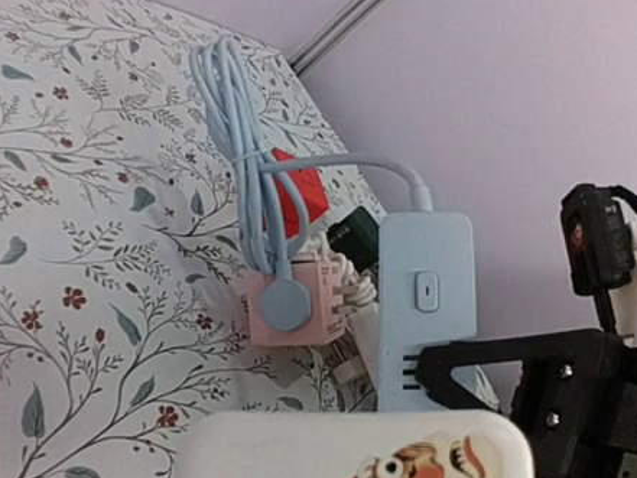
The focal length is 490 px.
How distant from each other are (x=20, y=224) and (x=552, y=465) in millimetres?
330

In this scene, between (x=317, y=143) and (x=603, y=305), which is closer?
(x=603, y=305)

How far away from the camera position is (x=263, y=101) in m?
0.675

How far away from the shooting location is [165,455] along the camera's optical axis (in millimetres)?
270

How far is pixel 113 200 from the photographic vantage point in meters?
0.364

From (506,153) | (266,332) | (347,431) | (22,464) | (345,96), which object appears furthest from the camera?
(345,96)

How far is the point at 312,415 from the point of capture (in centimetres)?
7.2

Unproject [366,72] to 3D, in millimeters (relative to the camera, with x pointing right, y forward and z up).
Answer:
(82, 845, 297)

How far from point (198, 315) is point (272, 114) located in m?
0.383

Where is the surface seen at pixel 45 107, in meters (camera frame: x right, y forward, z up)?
(-0.227, 0.359, 0.111)

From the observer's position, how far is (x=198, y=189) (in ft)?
1.478

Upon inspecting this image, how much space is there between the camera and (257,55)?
767mm

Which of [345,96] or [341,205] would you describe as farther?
[345,96]

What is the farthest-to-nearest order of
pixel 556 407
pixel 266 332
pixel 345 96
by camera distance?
pixel 345 96
pixel 266 332
pixel 556 407

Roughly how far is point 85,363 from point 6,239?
95 millimetres

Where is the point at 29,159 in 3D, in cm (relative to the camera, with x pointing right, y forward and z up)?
(-21.4, 32.0, 6.1)

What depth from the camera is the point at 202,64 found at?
32.0cm

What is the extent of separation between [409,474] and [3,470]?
231 mm

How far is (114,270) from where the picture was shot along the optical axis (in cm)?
32.7

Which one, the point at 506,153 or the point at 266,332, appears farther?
the point at 506,153

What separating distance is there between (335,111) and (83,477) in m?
0.765

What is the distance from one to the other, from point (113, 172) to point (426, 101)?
0.562 metres

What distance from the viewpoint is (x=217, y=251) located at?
0.421m
